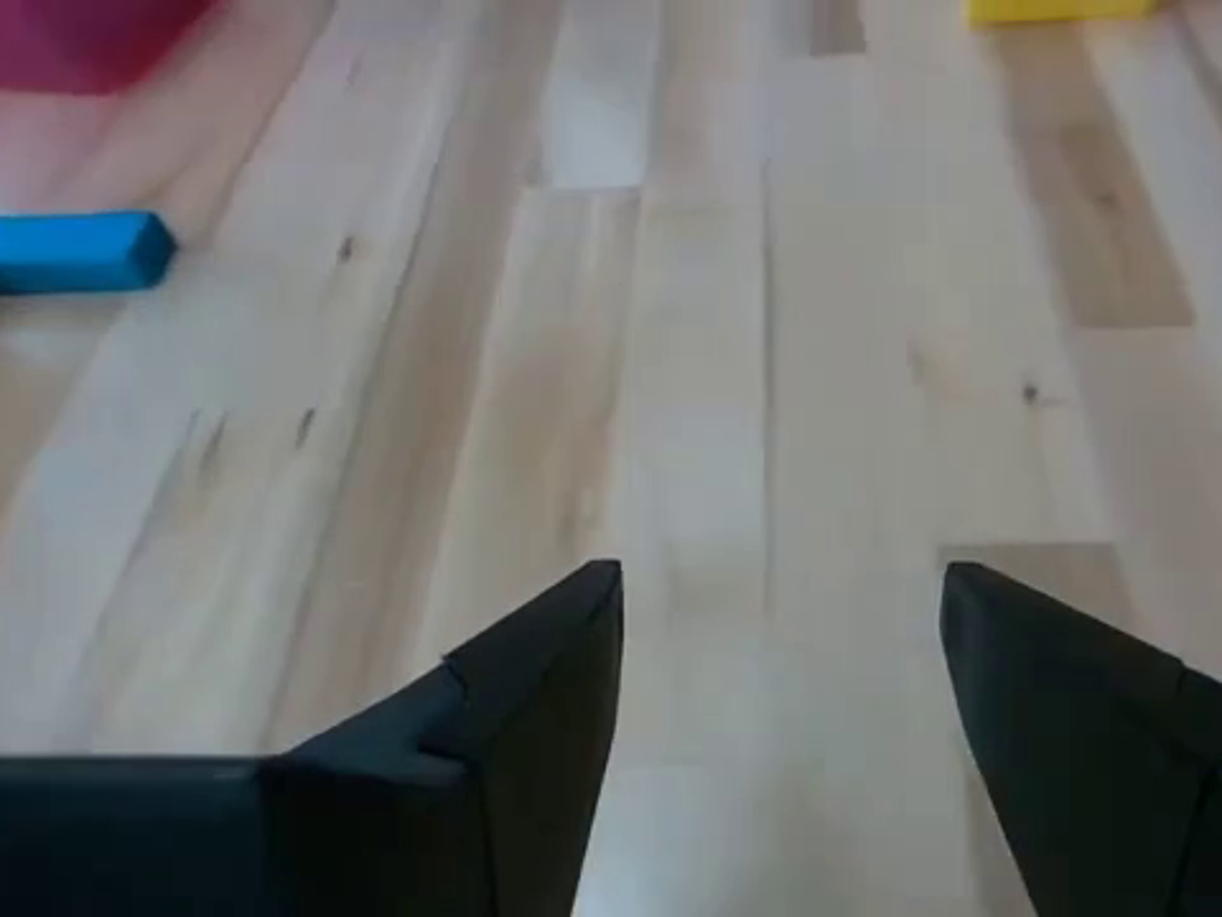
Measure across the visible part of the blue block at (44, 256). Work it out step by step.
True size ≈ 2.6 cm
Edges: (43, 217), (45, 291)
Apparent size = √((45 - 43)² + (291 - 217)²) = 74 px
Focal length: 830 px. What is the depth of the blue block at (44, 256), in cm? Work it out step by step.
Distance = focal length · true size / apparent size = 830 · 2.6 / 74 = 29.2 cm
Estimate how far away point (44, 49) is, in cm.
32.8
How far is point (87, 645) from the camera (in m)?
0.210
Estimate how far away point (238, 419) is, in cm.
24.8
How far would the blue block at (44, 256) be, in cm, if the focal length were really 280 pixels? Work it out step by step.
Distance = focal length · true size / apparent size = 280 · 2.6 / 74 = 9.8 cm
